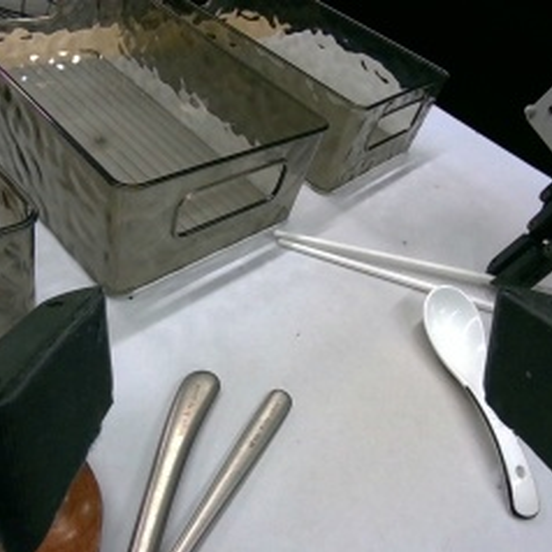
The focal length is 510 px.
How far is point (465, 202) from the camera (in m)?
0.446
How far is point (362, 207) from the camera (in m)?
0.398
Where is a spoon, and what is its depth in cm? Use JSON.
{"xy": [453, 318], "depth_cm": 31.3}
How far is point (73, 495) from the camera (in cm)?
18.7
